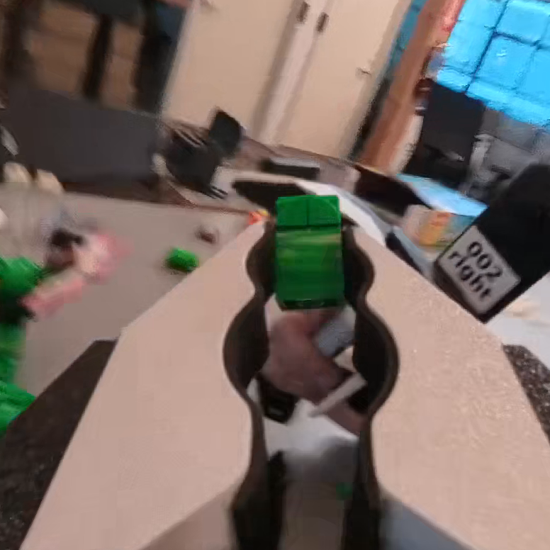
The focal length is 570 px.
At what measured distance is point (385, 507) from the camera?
69mm

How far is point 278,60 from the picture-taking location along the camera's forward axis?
16.254 ft

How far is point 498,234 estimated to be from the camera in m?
0.29

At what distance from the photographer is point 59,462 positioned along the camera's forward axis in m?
0.07

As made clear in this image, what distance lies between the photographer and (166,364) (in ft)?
0.30

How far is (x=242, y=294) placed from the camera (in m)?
0.11

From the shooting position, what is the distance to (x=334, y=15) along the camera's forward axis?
16.516 ft

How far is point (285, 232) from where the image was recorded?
0.14 meters
